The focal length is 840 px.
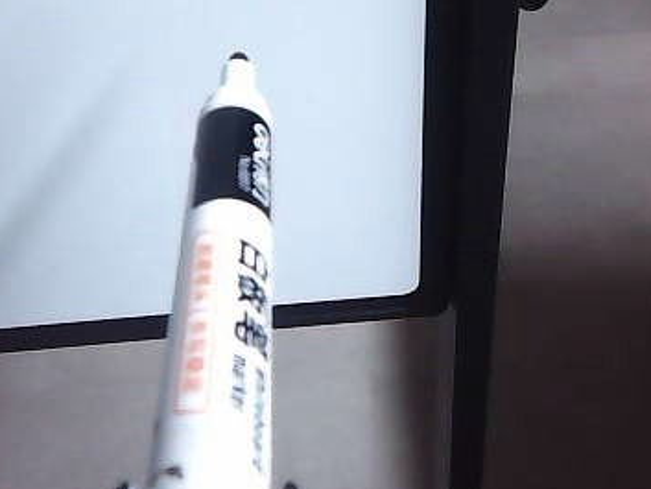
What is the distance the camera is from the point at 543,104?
2.060m

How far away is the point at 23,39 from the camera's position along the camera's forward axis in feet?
1.166

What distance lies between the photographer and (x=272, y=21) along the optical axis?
14.25 inches

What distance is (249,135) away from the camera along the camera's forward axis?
14.3 centimetres

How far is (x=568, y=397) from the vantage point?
130.9 centimetres

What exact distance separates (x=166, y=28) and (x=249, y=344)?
0.908ft

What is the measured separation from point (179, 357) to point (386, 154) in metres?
0.311

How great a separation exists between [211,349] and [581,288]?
4.837 ft

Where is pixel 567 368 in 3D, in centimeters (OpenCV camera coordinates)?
(37.8, 19.2, 135.9)

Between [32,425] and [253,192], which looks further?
[32,425]

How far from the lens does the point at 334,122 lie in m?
0.395

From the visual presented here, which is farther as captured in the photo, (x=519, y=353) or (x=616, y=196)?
(x=616, y=196)

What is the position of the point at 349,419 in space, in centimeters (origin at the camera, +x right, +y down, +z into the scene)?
(3.6, 26.8, 132.0)

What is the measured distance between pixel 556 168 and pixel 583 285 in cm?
38.9

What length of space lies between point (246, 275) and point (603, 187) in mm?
1746

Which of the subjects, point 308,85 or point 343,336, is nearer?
point 308,85

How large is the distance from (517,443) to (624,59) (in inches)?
53.23

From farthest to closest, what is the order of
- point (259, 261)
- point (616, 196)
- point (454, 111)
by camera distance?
1. point (616, 196)
2. point (454, 111)
3. point (259, 261)

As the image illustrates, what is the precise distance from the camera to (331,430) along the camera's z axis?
1.305 meters

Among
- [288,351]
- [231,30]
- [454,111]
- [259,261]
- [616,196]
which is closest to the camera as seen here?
[259,261]

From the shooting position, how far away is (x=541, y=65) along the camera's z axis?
7.323 ft

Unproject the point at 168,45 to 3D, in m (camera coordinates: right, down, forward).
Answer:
(-0.069, -0.088, 0.363)

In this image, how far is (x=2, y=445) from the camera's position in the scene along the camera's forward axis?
1.306 metres
